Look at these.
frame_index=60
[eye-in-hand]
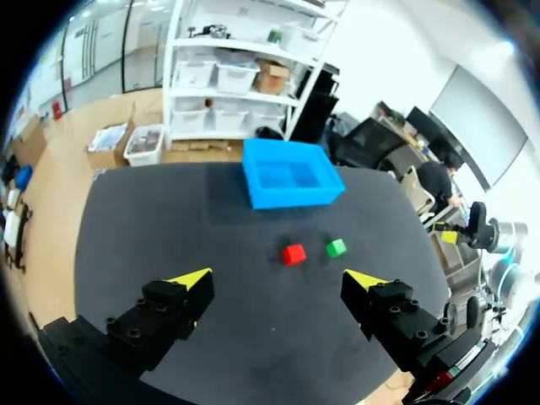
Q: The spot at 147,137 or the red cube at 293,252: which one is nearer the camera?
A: The red cube at 293,252.
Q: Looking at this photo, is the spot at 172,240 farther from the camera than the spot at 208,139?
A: No.
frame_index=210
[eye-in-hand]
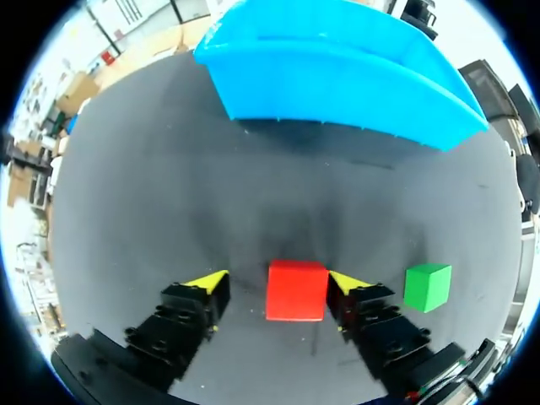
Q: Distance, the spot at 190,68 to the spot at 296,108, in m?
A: 0.149 metres.
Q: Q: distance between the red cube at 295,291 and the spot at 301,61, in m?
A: 0.116 metres.
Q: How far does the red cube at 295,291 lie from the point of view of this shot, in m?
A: 0.079 metres.
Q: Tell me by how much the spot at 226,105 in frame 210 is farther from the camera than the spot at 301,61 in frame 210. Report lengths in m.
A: 0.042 metres.
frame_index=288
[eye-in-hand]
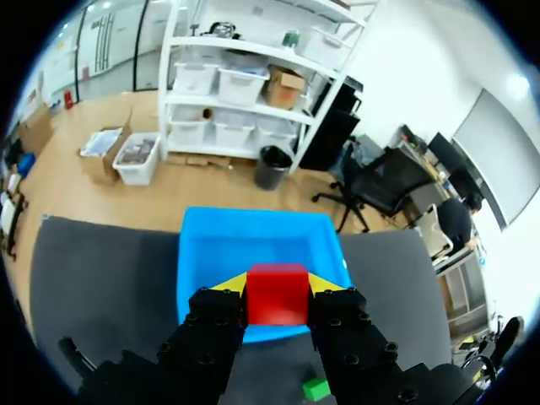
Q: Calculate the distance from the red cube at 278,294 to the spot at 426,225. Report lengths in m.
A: 1.692 metres.
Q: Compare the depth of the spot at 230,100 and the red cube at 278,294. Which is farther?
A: The spot at 230,100.
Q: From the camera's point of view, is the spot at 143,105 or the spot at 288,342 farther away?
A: The spot at 143,105.
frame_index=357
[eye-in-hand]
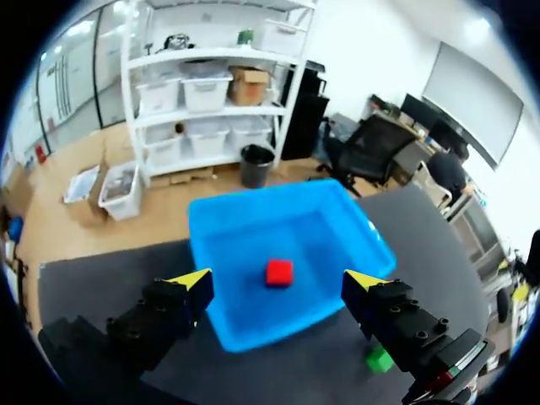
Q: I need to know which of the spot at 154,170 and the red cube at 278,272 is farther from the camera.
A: The spot at 154,170.
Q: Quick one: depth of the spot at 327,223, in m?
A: 0.303 metres.
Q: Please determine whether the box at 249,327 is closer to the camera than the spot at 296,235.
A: Yes.
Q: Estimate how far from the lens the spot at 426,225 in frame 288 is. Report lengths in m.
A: 1.157 metres.
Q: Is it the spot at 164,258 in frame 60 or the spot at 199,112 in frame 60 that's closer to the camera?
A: The spot at 164,258 in frame 60.
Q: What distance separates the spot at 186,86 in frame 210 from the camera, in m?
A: 0.136 metres.
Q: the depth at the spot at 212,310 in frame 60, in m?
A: 0.241 metres.
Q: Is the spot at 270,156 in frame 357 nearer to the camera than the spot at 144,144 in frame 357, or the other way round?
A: The spot at 144,144 in frame 357.
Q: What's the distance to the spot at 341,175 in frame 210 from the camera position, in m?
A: 0.118 metres.
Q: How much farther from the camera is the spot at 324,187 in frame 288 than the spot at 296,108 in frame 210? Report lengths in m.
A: 1.539 metres.
